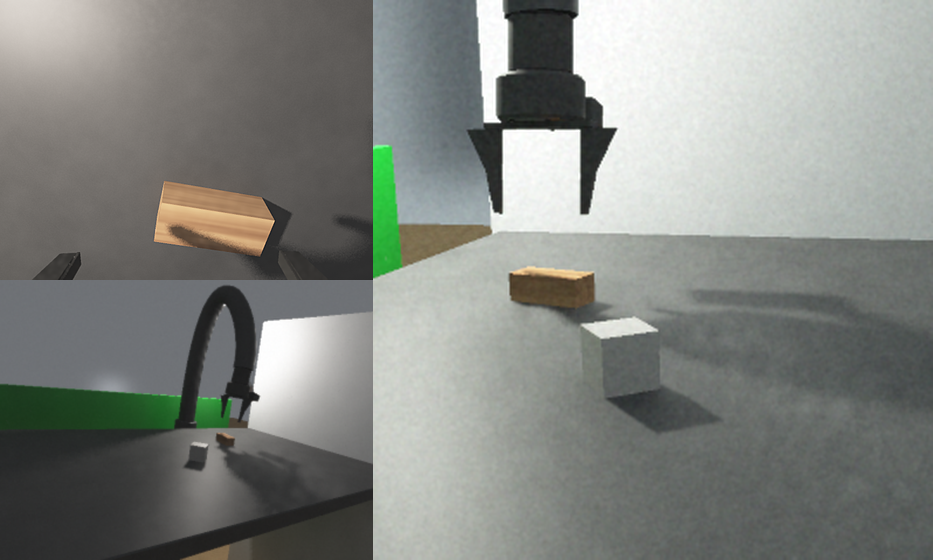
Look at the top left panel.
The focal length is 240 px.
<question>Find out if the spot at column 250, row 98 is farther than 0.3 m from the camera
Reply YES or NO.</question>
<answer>NO</answer>
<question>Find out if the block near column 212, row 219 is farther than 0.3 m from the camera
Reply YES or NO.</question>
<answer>NO</answer>
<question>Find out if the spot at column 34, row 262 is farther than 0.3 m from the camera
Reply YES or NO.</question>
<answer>NO</answer>
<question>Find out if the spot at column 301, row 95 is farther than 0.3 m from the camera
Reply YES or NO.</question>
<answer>NO</answer>
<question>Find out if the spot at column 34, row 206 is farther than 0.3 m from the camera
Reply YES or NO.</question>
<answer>NO</answer>
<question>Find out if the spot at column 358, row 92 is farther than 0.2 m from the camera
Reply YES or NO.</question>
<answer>NO</answer>
